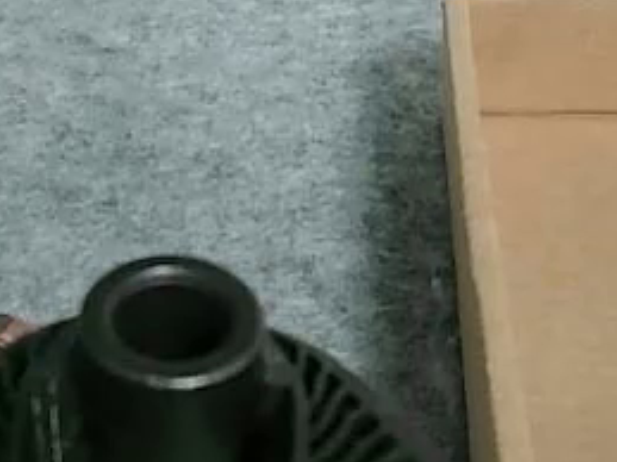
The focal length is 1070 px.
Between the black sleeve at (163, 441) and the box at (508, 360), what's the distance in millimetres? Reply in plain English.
That's roughly 97 mm.

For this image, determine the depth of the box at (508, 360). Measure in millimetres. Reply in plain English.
It's roughly 195 mm from the lens.

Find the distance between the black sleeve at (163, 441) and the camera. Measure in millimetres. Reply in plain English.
I'd say 113 mm.

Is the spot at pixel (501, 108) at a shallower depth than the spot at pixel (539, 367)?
No.

